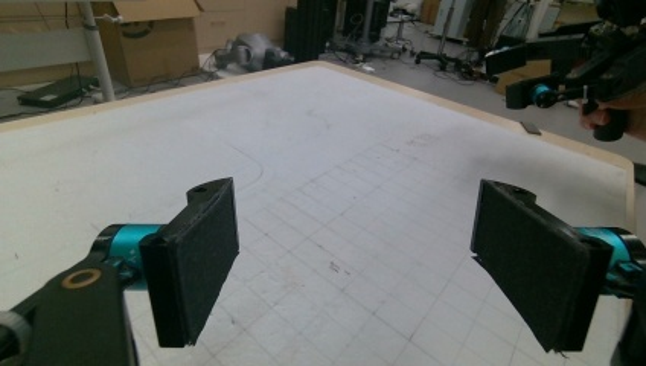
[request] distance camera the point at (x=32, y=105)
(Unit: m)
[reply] ~1.79 meters
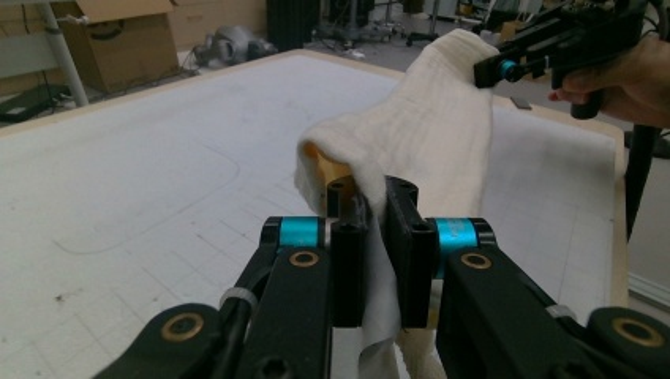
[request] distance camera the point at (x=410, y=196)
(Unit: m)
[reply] ~0.10 meters
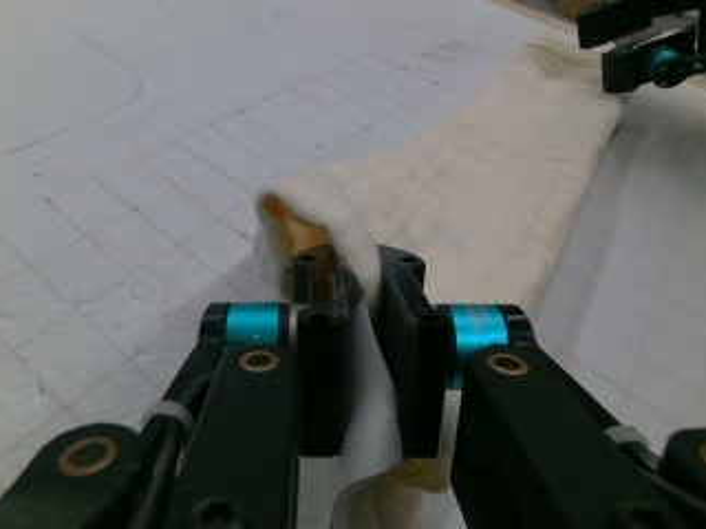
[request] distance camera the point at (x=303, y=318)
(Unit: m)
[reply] ~0.08 meters
